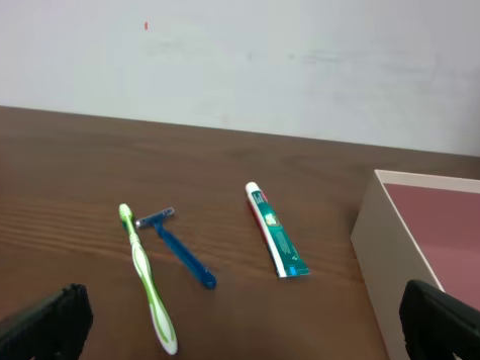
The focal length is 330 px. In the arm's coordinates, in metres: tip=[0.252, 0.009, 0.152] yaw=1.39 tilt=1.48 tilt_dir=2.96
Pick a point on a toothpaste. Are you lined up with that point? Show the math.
Toothpaste: pixel (290, 266)
Where the gripper would land if lowered vertically: below the picture
Error right in the picture ≈ 0.067 m
Error up in the picture ≈ 0.169 m
Picture right, in the arm's axes = (cos(yaw), sin(yaw)) = (cos(1.39), sin(1.39)) = (0.180, 0.984)
Picture up, in the arm's axes = (-sin(yaw), cos(yaw)) = (-0.984, 0.180)
Move = error right * picture right + error up * picture up = 0.067 * (0.180, 0.984) + 0.169 * (-0.984, 0.180) = (-0.154, 0.096) m
Target = tip + move = (0.252, 0.009) + (-0.154, 0.096) = (0.098, 0.105) m
Distance to move = sqrt((-0.154)^2 + 0.096^2) = 0.181 m
Lined up (within 0.02 m)? 0.181 >= 0.02, so no
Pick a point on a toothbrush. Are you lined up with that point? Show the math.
Toothbrush: pixel (162, 324)
Where the gripper would land if lowered vertically: below the picture
Error right in the picture ≈ -0.043 m
Error up in the picture ≈ 0.096 m
Picture right, in the arm's axes = (cos(yaw), sin(yaw)) = (cos(1.39), sin(1.39)) = (0.180, 0.984)
Picture up, in the arm's axes = (-sin(yaw), cos(yaw)) = (-0.984, 0.180)
Move = error right * picture right + error up * picture up = -0.043 * (0.180, 0.984) + 0.096 * (-0.984, 0.180) = (-0.102, -0.025) m
Target = tip + move = (0.252, 0.009) + (-0.102, -0.025) = (0.150, -0.016) m
Distance to move = sqrt((-0.102)^2 + (-0.025)^2) = 0.105 m
Lined up (within 0.02 m)? 0.105 >= 0.02, so no
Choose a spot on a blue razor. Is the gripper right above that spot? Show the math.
Blue razor: pixel (156, 220)
Where the gripper would land if lowered vertically: below the picture
Error right in the picture ≈ -0.078 m
Error up in the picture ≈ 0.231 m
Picture right, in the arm's axes = (cos(yaw), sin(yaw)) = (cos(1.39), sin(1.39)) = (0.180, 0.984)
Picture up, in the arm's axes = (-sin(yaw), cos(yaw)) = (-0.984, 0.180)
Move = error right * picture right + error up * picture up = -0.078 * (0.180, 0.984) + 0.231 * (-0.984, 0.180) = (-0.241, -0.035) m
Target = tip + move = (0.252, 0.009) + (-0.241, -0.035) = (0.011, -0.026) m
Distance to move = sqrt((-0.241)^2 + (-0.035)^2) = 0.244 m
Lined up (within 0.02 m)? 0.244 >= 0.02, so no
